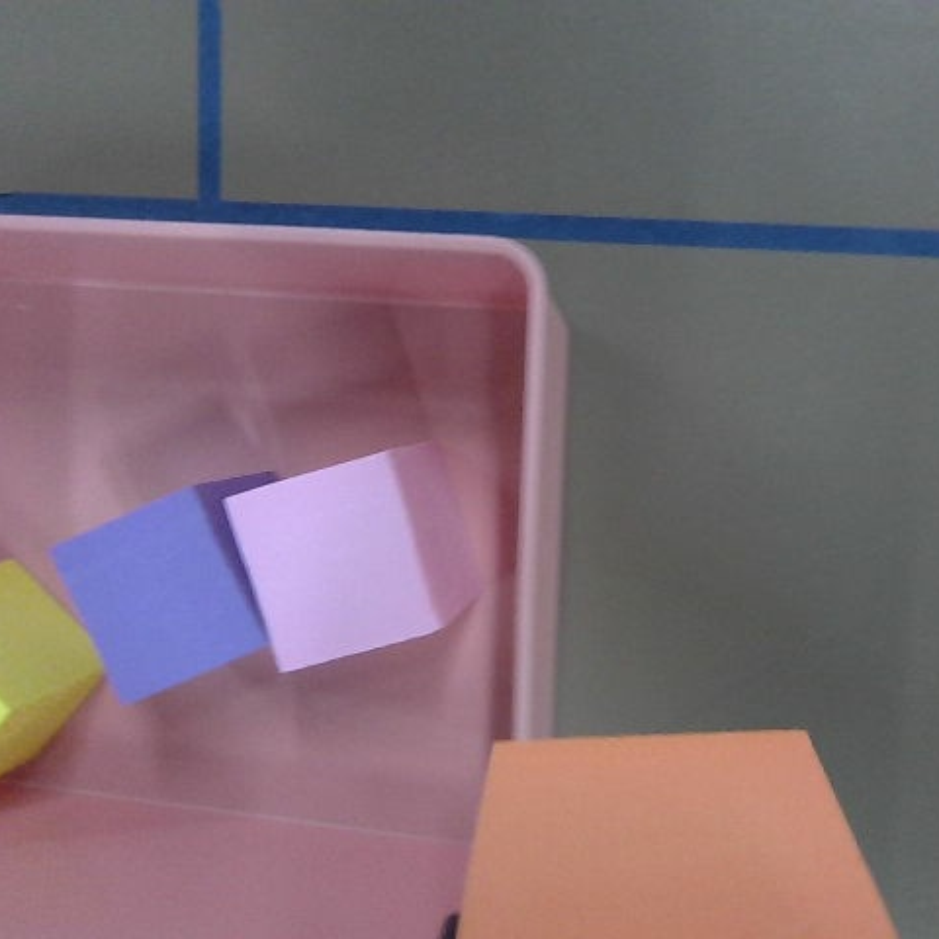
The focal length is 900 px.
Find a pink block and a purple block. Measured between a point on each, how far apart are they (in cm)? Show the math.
Pink block: pixel (357, 556), depth ≈ 30.7 cm
Purple block: pixel (155, 581), depth ≈ 31.6 cm
Difference across the image ≈ 7.4 cm
Depth difference = 31.6 - 30.7 = 0.9 cm
Total distance = √(difference across the image² + depth difference²) = √(7.4² + 0.9²) = 7.5 cm
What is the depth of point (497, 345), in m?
0.35
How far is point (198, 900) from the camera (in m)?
0.33
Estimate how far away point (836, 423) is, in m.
0.34
